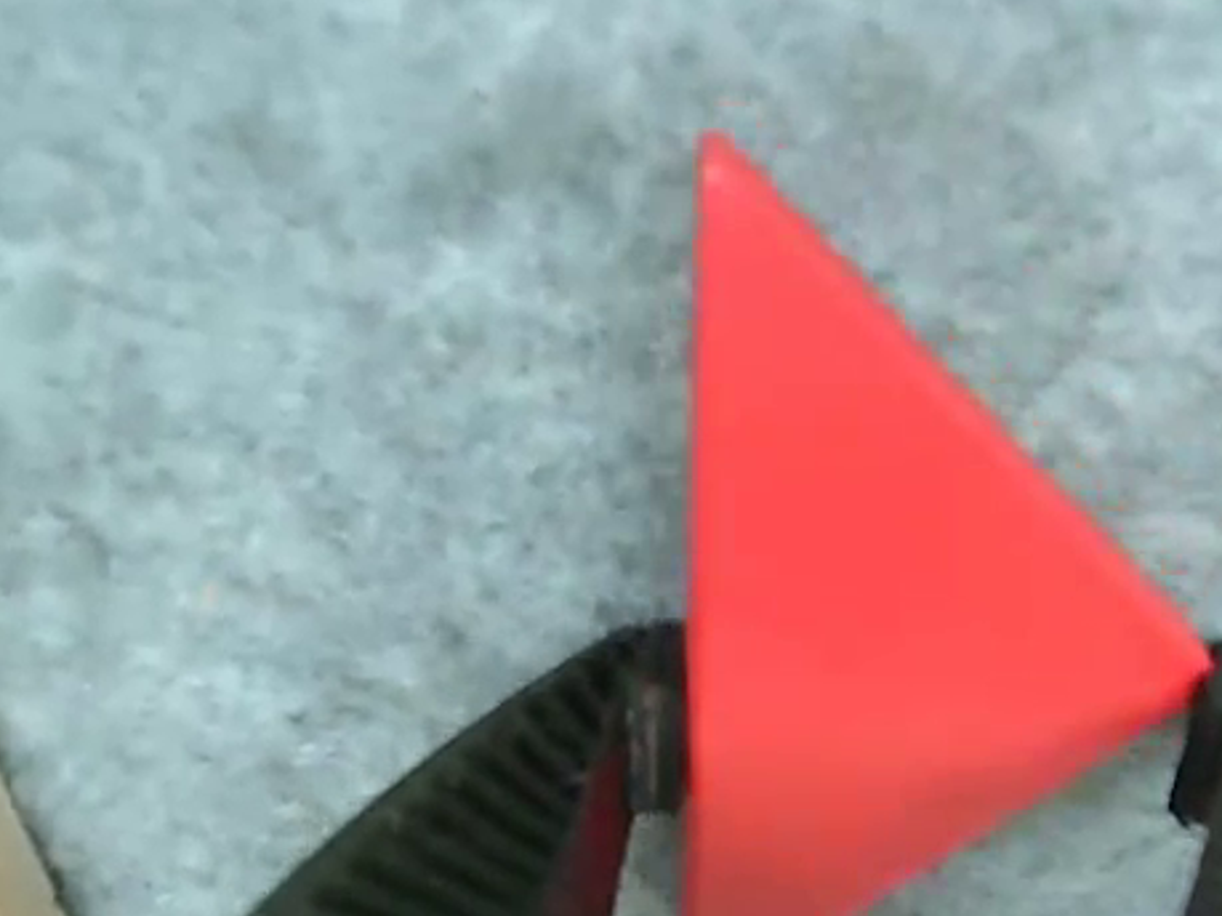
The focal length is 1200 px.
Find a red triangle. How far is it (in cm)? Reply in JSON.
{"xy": [922, 637], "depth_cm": 10.2}
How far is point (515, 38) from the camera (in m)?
0.086
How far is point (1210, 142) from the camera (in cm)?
8.9
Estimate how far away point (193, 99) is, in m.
0.089
